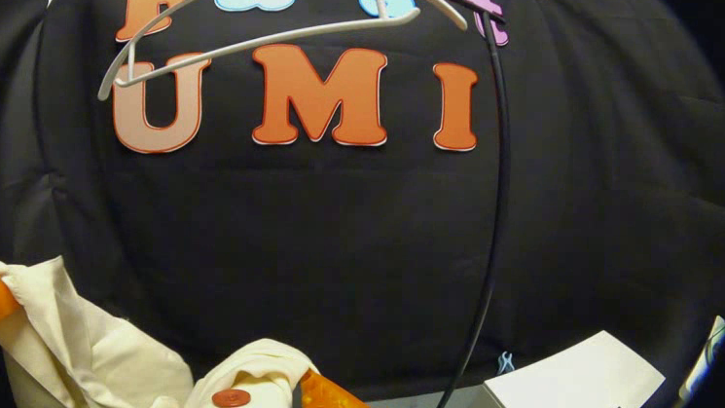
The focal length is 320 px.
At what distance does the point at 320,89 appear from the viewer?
0.786 m

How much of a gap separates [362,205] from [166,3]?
93.5cm

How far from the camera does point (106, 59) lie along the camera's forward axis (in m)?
0.596

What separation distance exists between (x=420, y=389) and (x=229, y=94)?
1.410 metres

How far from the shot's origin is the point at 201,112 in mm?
705

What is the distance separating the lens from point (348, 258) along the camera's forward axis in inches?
34.31

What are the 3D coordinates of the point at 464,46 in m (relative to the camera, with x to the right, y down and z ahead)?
(0.394, -0.606, 0.912)

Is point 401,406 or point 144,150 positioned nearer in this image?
point 144,150

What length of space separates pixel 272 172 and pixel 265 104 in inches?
8.24

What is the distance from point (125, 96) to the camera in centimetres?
62.2

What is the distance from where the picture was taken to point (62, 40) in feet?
1.571

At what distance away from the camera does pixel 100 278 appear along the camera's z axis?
0.653 m

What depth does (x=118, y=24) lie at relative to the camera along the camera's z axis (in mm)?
575

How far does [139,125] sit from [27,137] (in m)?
0.368

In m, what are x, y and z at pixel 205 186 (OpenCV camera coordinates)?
(-0.405, -0.057, 0.736)

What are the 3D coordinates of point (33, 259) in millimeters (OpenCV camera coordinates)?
(-831, 156, 445)

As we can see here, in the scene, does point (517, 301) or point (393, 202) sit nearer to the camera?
point (393, 202)

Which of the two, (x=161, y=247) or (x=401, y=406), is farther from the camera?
(x=401, y=406)

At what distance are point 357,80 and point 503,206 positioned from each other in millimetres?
556

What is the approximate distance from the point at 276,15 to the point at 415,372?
1487 mm

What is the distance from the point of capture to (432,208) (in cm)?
91.2
